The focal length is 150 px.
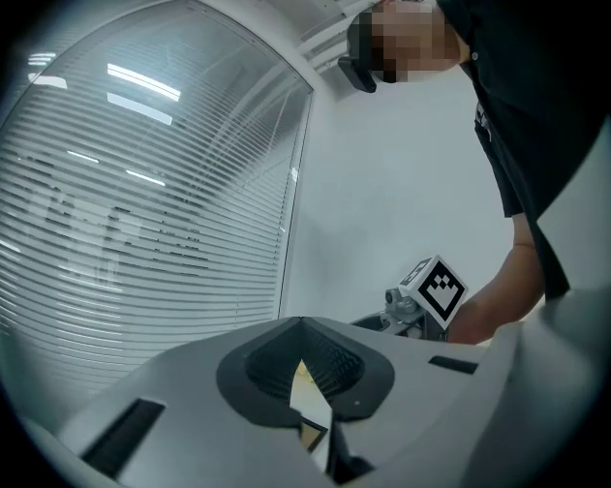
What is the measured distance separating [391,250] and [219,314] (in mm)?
623

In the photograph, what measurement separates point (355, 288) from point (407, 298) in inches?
16.01

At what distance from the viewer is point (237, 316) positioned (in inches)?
15.81

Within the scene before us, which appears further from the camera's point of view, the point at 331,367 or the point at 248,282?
the point at 248,282

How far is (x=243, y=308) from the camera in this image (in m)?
0.420

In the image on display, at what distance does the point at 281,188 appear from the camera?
0.576 metres

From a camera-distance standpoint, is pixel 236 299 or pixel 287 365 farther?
pixel 236 299

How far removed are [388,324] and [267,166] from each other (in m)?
0.599

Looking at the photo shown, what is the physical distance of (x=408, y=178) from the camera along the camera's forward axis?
0.524m

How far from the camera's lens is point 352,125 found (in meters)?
0.704

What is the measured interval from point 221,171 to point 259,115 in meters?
0.327

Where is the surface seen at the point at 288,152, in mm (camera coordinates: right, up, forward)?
(-80, 420, 603)

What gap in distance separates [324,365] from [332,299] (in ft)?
1.746

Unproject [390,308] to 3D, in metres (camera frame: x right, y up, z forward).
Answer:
(0.127, -0.096, 0.189)

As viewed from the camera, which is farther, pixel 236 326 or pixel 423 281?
pixel 236 326

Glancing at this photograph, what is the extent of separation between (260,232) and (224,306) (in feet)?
0.869

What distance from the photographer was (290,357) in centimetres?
8.4

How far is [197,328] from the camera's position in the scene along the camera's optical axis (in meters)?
0.305

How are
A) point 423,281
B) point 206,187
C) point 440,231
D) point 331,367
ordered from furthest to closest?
point 440,231 > point 206,187 > point 423,281 > point 331,367

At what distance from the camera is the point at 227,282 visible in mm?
390

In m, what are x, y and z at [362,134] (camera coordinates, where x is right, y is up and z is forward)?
(0.314, 0.606, 0.663)

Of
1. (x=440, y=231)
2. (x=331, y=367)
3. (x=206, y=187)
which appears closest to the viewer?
(x=331, y=367)

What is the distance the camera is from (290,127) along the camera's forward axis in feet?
2.017
